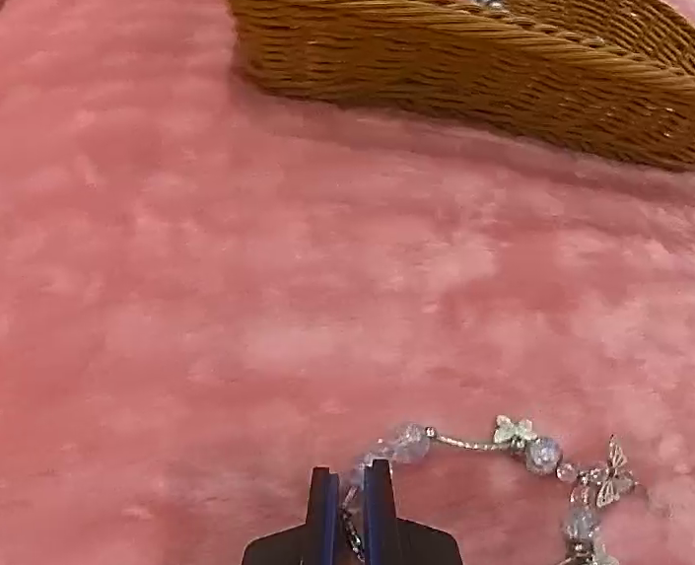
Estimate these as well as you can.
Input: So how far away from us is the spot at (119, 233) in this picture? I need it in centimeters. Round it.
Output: Somewhere near 17 centimeters.
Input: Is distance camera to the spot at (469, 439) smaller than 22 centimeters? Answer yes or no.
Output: yes
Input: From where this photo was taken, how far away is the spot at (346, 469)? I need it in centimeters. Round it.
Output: About 13 centimeters.
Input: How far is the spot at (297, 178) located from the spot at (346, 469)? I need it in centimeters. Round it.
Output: The distance is about 11 centimeters.
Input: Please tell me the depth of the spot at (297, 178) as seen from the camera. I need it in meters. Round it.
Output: Its depth is about 0.21 meters.
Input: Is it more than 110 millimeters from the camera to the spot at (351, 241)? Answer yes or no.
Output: yes
